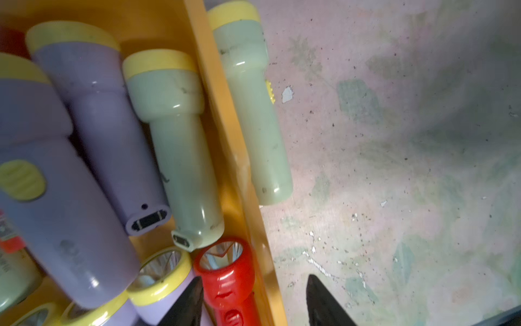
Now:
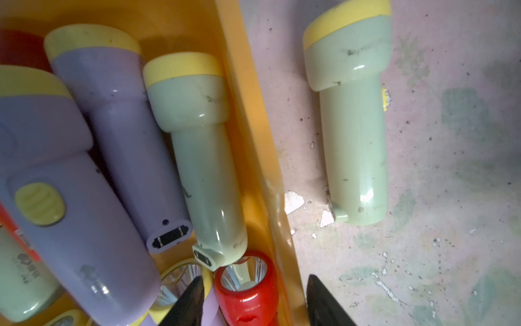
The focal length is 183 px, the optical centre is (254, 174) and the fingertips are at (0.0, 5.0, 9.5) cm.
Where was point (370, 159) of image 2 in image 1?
[261, 143]
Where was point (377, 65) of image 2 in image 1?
[255, 62]
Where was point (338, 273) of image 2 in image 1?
[272, 256]
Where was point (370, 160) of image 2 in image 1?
[261, 144]
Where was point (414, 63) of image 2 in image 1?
[308, 60]
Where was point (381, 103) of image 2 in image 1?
[268, 95]
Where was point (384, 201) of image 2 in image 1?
[285, 182]
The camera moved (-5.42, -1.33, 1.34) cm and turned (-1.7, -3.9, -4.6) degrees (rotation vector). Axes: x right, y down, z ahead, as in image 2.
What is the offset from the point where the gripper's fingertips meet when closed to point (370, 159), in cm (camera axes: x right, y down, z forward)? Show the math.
In image 1: (261, 143)
Lens distortion: small
With the camera's turn undone = (261, 143) rotated by (1.7, 3.9, 4.6) degrees = (276, 138)
Disparity in x = 276 − 370 = -94 px
Pixels from centre = 276 − 254 = 22 px
Depth = (focal length × move right − pixels from centre × move ahead) / disparity = (183 × (-5.42) − 22 × 1.34) / (-94) = (-991.86 − 29.48) / (-94) = -1021.34 / (-94) = 10.9 cm
Right of the camera = (x − centre x) × depth / focal length = (370 − 254) × 10.9 / 183 = 6.9 cm
Down from the camera = (y − centre y) × depth / focal length = (159 − 174) × 10.9 / 183 = -0.9 cm
Offset = (right, down, depth) − fingertips = (6.9, -0.9, 10.9) − (0.0, 5.0, 9.5) = (6.9, -5.9, 1.4) cm
Between the fingers? no
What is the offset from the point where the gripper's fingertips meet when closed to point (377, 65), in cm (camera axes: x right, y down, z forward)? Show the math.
In image 1: (255, 62)
Lens distortion: small
With the camera's turn undone = (255, 62) rotated by (1.7, 3.9, 4.6) degrees = (277, 55)
Disparity in x = 277 − 377 = -100 px
Pixels from centre = 277 − 254 = 23 px
Depth = (focal length × move right − pixels from centre × move ahead) / disparity = (183 × (-5.42) − 23 × 1.34) / (-100) = (-991.86 − 30.82) / (-100) = -1022.68 / (-100) = 10.2 cm
Right of the camera ≈ 6.9 cm
Down from the camera ≈ -5.7 cm
Offset = (right, down, depth) − fingertips = (6.9, -5.7, 10.2) − (0.0, 5.0, 9.5) = (6.9, -10.7, 0.7) cm
Between the fingers? no
